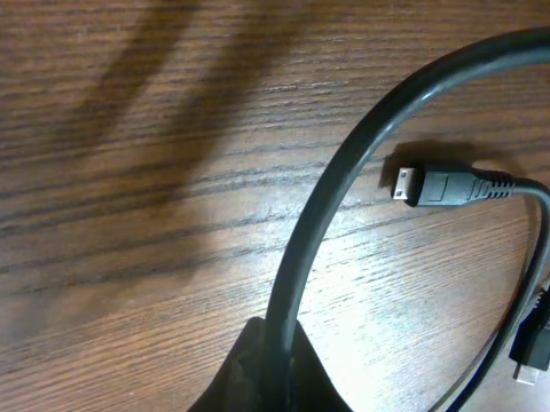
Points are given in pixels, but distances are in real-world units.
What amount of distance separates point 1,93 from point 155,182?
1.35 inches

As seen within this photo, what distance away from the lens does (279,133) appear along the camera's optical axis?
99mm

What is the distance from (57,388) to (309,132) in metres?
0.099

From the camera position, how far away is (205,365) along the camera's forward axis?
0.399ft

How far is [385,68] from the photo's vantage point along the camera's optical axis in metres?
0.105

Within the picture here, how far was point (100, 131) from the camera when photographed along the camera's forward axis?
8.1 cm

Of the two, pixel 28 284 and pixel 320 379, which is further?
pixel 28 284

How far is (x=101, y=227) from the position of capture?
3.53 inches

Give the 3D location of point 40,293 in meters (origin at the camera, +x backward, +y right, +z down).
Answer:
(-0.090, -0.057, 0.021)

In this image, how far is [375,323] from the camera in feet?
0.495

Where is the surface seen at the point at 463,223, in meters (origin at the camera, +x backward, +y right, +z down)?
(-0.149, 0.076, 0.007)

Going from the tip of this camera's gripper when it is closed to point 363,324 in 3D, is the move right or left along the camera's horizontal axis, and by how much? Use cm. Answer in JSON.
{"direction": "right", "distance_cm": 3.5}

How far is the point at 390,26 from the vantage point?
10.1 centimetres

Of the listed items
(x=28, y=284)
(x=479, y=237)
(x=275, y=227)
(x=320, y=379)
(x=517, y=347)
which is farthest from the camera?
(x=517, y=347)

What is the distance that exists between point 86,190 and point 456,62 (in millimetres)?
83

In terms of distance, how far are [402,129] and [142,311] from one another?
0.095 m

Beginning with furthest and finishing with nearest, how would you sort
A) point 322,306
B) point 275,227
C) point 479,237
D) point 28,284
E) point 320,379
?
1. point 479,237
2. point 322,306
3. point 275,227
4. point 28,284
5. point 320,379

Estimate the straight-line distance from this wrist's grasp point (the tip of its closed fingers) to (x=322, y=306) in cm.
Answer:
4.2

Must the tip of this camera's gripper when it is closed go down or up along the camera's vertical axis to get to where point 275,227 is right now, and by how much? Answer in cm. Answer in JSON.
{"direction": "up", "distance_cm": 2.8}

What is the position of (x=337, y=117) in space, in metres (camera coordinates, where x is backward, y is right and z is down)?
(-0.105, 0.018, -0.025)

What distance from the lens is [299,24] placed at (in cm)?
9.0

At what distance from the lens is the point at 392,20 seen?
100 mm

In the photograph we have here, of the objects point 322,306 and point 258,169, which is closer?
point 258,169

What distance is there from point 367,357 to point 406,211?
6.9 cm

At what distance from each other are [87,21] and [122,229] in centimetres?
4.6

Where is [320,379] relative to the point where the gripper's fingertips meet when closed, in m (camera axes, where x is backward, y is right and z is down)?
(0.032, 0.007, -0.004)

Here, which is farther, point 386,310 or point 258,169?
point 386,310
